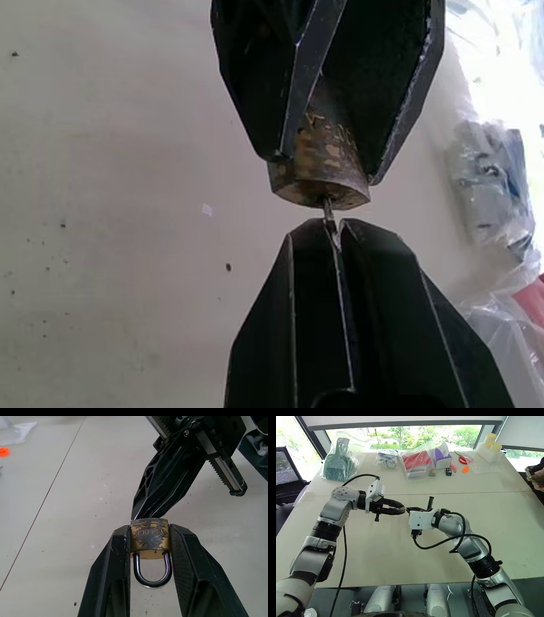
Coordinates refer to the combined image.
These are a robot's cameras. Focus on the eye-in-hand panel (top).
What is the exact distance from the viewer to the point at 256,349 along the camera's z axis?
0.066m

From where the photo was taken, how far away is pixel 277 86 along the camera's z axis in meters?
0.087

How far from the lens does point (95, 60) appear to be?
0.209 metres

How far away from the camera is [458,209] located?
41.8 centimetres

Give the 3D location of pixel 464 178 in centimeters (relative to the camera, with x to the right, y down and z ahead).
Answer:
(15.3, -2.0, 42.5)

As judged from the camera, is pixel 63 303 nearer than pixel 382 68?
No

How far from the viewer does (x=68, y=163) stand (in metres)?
0.180

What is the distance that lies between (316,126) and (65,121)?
0.121 m

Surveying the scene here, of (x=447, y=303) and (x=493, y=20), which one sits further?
(x=493, y=20)

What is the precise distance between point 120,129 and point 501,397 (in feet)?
0.574

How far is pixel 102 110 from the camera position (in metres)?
0.201

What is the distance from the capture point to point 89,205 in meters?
0.180

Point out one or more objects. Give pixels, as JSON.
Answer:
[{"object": "thin silver key", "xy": [327, 207]}]

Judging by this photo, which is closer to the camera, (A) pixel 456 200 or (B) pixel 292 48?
(B) pixel 292 48

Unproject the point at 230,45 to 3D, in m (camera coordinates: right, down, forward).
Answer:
(-0.007, -0.028, 0.091)

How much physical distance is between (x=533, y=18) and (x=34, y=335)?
55.6 cm

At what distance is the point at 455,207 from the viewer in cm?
41.7

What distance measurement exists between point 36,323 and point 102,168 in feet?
0.209
